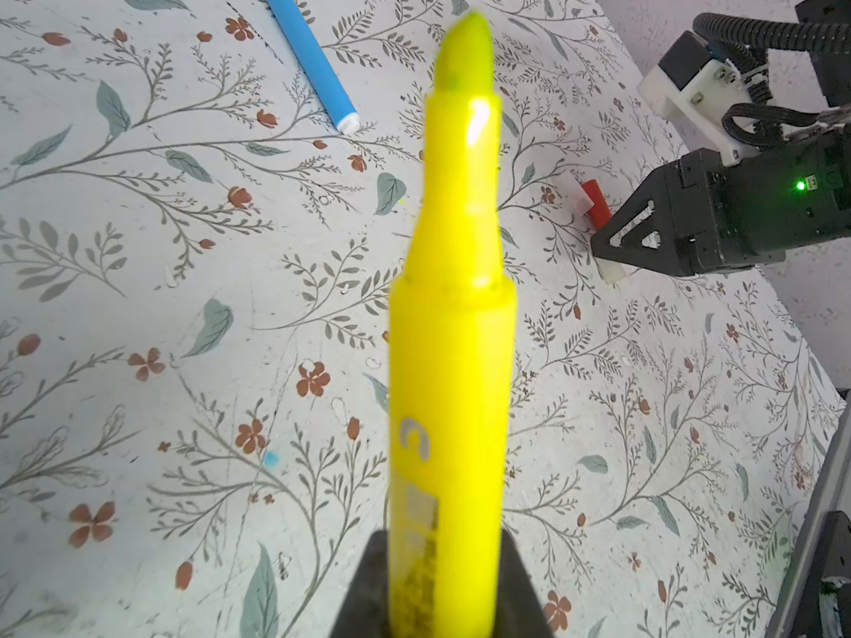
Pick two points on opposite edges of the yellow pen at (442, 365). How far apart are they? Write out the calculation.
True size ≈ 1.4 cm
Edges: (389, 363), (511, 369)
Apparent size = √((511 - 389)² + (369 - 363)²) = 122 px
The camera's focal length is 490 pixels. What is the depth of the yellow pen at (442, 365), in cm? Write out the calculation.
Depth = focal length × true size / apparent size = 490 × 1.4 / 122 = 5.6 cm
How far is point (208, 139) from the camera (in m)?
0.25
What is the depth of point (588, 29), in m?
0.57
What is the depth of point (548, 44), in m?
0.50
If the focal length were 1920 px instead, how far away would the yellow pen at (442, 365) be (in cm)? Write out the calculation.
Depth = focal length × true size / apparent size = 1920 × 1.4 / 122 = 22.0 cm
